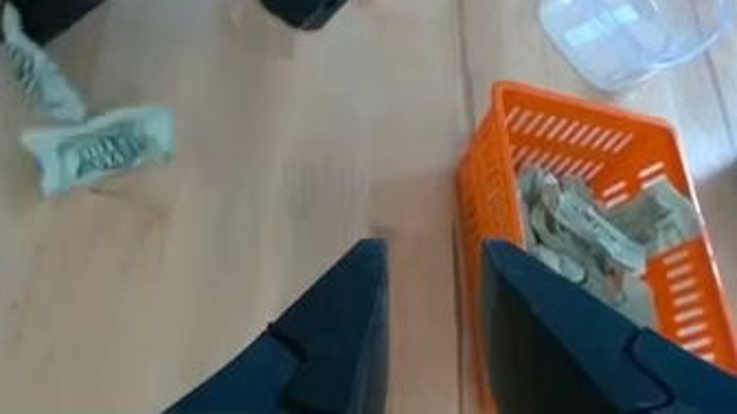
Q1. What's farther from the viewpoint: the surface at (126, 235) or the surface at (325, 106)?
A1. the surface at (325, 106)

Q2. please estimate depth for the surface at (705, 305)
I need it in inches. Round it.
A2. 13 inches

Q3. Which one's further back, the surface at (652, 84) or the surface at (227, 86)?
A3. the surface at (652, 84)

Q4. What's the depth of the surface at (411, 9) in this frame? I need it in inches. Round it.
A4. 16 inches

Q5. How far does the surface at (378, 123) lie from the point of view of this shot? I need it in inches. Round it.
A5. 14 inches

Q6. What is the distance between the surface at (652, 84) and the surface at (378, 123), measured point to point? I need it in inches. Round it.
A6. 9 inches

